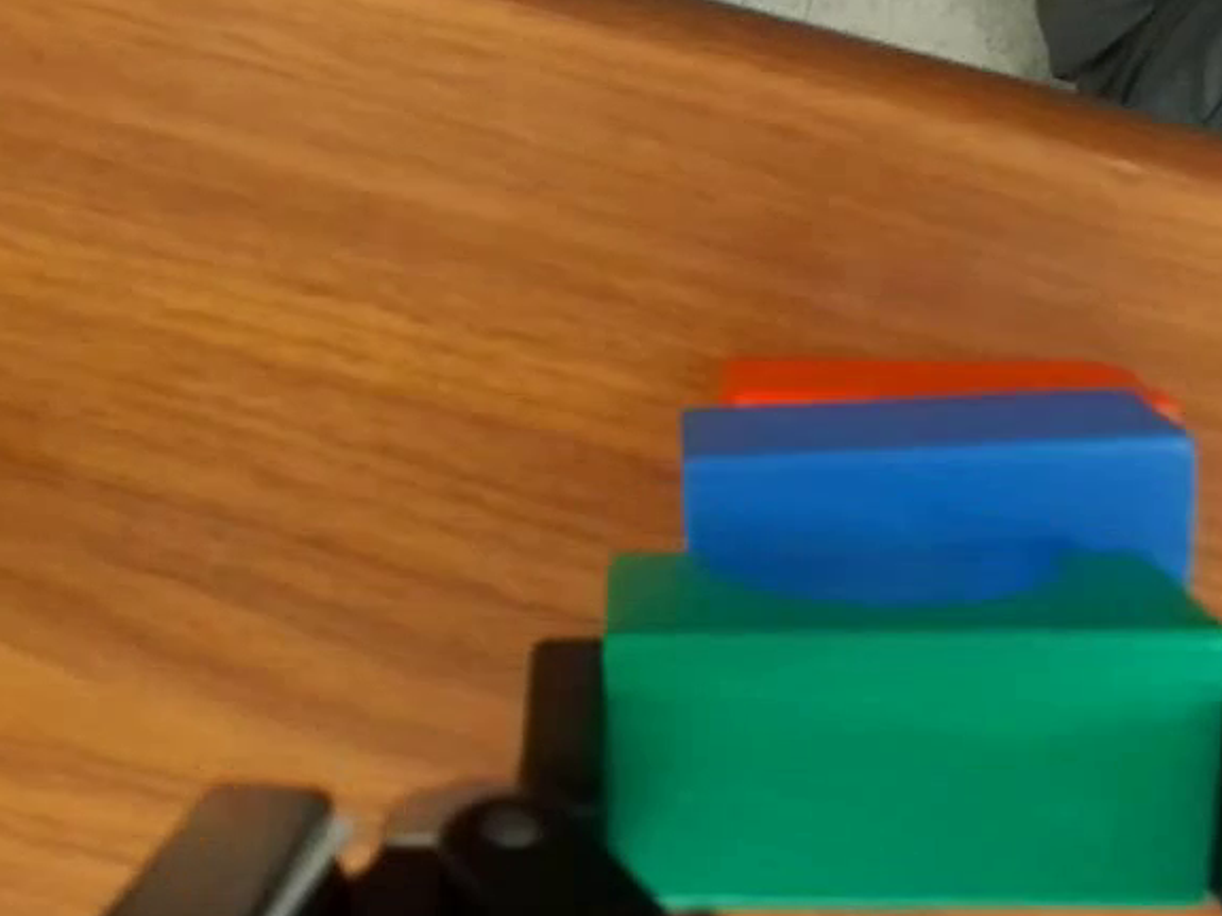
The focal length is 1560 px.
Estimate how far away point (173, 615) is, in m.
0.26
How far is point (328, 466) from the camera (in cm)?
25.2
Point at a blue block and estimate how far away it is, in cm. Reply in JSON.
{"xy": [940, 481], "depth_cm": 17.1}
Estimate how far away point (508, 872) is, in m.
0.12
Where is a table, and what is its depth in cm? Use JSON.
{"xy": [132, 207], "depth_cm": 24.3}
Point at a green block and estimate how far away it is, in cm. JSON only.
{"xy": [921, 749], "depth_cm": 15.5}
